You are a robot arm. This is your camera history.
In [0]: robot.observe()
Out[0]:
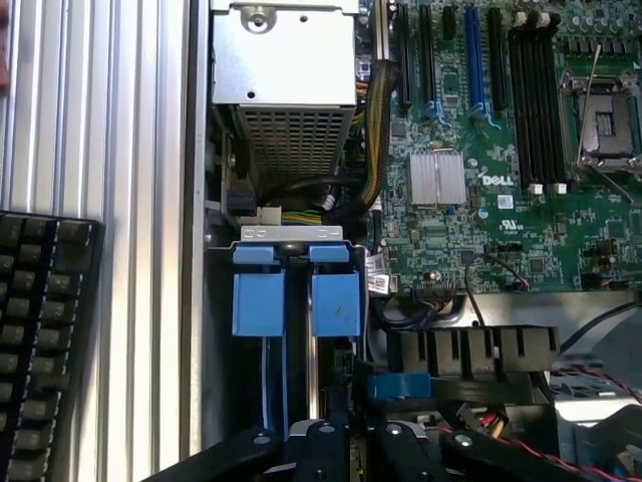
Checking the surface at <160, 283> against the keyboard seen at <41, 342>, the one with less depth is the keyboard seen at <41, 342>.
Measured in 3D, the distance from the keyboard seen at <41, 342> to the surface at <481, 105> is 373 millimeters.
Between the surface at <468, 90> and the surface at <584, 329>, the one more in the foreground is the surface at <584, 329>.
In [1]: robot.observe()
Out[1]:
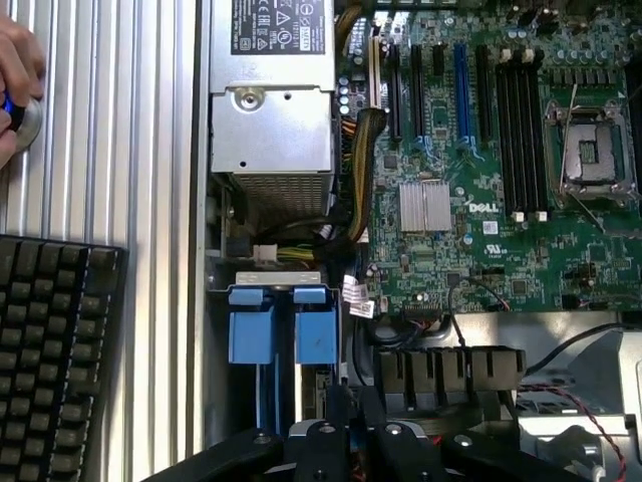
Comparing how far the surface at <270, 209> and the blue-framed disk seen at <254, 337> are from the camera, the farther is the surface at <270, 209>.
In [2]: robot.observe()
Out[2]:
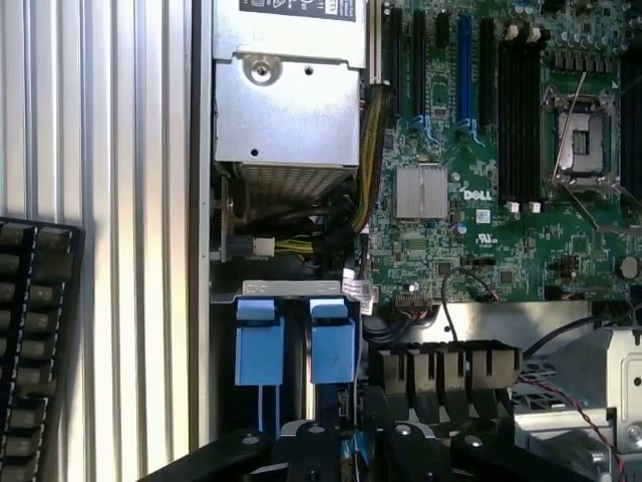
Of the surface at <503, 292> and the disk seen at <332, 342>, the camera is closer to the disk seen at <332, 342>.
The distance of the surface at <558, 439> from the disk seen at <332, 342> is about 158 millimeters.
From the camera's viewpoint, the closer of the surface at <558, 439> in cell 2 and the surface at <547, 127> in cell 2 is the surface at <558, 439> in cell 2.
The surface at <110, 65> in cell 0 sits 338 millimeters from the camera.
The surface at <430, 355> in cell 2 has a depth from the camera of 254 millimeters.
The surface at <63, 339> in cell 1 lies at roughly 322 millimeters from the camera.
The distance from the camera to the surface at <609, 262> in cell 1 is 345 millimeters.
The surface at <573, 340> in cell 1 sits 303 millimeters from the camera.
